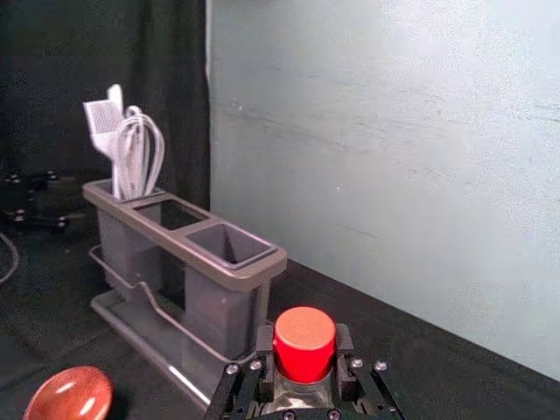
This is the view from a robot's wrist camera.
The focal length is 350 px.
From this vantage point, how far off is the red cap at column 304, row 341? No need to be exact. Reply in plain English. Roughly 13 cm from the viewpoint.
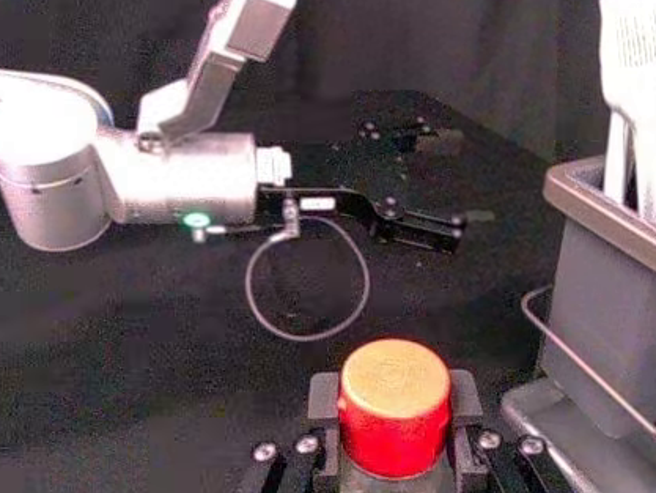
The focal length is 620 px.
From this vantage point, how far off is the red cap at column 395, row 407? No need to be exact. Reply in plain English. Roughly 13 cm from the viewpoint.
